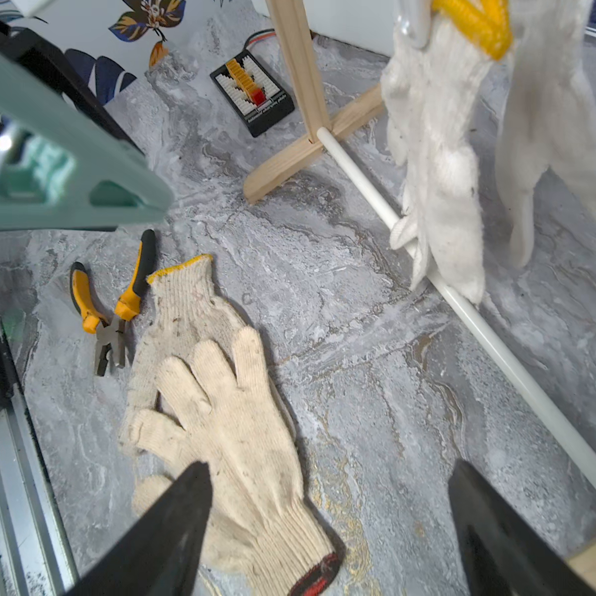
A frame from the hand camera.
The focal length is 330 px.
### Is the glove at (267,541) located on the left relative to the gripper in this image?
Yep

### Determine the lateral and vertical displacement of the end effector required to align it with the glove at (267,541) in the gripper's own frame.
Left 0.049 m, down 0.183 m

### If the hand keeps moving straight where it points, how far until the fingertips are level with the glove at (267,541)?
0.085 m

